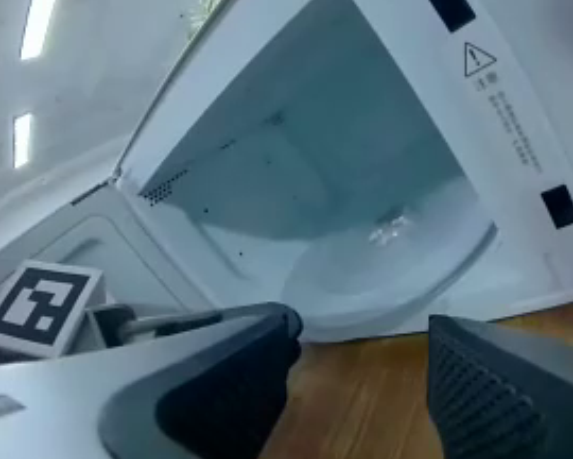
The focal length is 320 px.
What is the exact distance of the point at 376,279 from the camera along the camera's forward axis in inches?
9.99

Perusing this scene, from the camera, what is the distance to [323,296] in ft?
0.939

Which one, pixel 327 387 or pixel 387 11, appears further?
pixel 327 387

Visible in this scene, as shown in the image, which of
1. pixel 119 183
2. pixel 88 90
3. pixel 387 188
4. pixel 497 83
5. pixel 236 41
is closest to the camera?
pixel 497 83

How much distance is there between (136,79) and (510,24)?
5.362 meters

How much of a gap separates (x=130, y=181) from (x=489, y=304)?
307mm

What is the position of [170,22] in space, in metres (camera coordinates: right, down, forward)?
(-1.652, -2.619, 3.676)

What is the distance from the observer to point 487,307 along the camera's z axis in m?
0.162

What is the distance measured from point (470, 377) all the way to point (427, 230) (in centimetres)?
20.2

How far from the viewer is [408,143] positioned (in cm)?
38.7

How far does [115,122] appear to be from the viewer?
4.849 metres

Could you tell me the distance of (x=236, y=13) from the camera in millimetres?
137

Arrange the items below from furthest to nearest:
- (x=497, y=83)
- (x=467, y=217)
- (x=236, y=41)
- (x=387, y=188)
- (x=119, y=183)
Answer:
(x=387, y=188) > (x=119, y=183) > (x=467, y=217) > (x=236, y=41) > (x=497, y=83)

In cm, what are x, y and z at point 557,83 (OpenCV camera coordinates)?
(7.5, -3.9, 6.3)

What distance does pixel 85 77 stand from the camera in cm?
369.8

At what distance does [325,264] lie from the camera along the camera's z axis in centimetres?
33.9

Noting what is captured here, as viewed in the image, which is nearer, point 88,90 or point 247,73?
point 247,73

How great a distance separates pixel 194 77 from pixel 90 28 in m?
4.155

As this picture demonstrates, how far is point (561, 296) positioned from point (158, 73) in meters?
5.441

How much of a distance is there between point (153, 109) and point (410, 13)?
0.185m

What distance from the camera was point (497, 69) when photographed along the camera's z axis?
3.57 inches

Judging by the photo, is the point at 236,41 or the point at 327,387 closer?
the point at 236,41

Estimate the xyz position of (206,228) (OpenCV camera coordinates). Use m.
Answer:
(-0.088, 0.000, 0.361)
